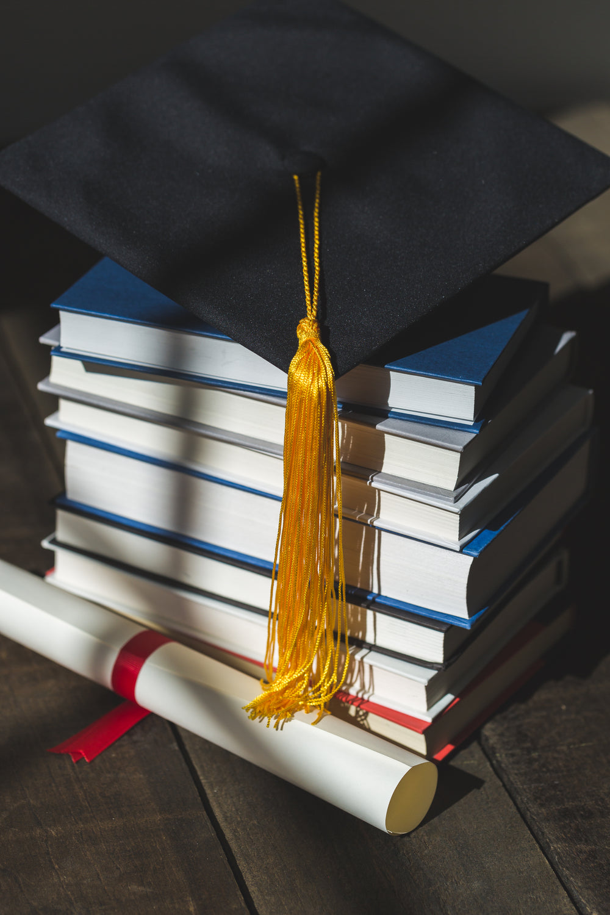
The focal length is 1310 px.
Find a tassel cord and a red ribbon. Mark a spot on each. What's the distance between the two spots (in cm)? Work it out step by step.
Tassel cord: at (308, 529), depth ≈ 51.6 cm
Red ribbon: at (122, 711), depth ≈ 56.2 cm
Offset in the image plane ≈ 11.3 cm
Depth offset = 56.2 - 51.6 = 4.6 cm
Total distance = √(offset in the image plane² + depth offset²) = √(11.3² + 4.6²) = 12.2 cm
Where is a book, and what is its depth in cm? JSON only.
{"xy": [360, 483], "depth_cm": 53.8}
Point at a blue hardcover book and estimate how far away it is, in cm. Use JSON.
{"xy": [364, 545], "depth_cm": 54.7}
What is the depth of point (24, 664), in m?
0.588
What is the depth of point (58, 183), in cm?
56.3
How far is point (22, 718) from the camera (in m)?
0.561
